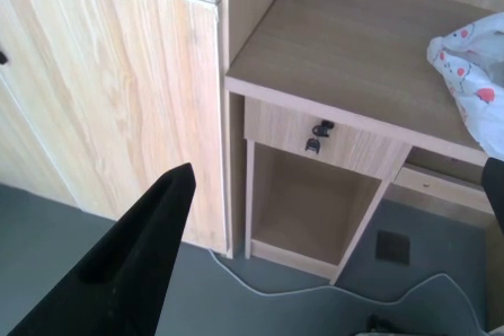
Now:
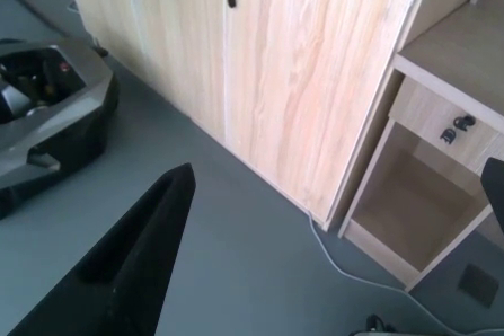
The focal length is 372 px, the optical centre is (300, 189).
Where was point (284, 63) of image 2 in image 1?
[103, 112]
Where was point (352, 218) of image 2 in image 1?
[252, 238]
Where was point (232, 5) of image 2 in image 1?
[2, 60]
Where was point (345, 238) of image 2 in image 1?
[254, 256]
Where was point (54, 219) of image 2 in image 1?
out of view
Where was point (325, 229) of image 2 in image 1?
[230, 257]
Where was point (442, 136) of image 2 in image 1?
[307, 148]
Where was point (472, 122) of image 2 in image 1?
[331, 125]
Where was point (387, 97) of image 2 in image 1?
[235, 121]
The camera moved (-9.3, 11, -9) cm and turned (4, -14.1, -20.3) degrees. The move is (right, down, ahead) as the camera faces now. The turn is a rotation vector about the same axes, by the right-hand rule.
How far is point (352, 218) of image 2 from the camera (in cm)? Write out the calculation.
Same point in image 1: (252, 238)
Lens distortion: small
With the camera's turn undone = (252, 238) rotated by (-4, 14.1, 20.3) degrees = (323, 260)
Parallax in y = 260 - 218 = 42 px
Pixels from centre = 260 - 189 = 71 px
Depth = (focal length * move down - pixels from centre * move ahead) / parallax = (372 * 11 - 71 * (-9)) / 42 = (4092 - (-639)) / 42 = 4731 / 42 = 112.6 cm
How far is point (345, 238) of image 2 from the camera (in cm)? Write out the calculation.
Same point in image 1: (254, 256)
Lens distortion: small
With the camera's turn undone = (254, 256) rotated by (-4, 14.1, 20.3) degrees = (319, 278)
Parallax in y = 278 - 238 = 40 px
Pixels from centre = 278 - 189 = 89 px
Depth = (focal length * move down - pixels from centre * move ahead) / parallax = (372 * 11 - 89 * (-9)) / 40 = (4092 - (-801)) / 40 = 4893 / 40 = 122.3 cm
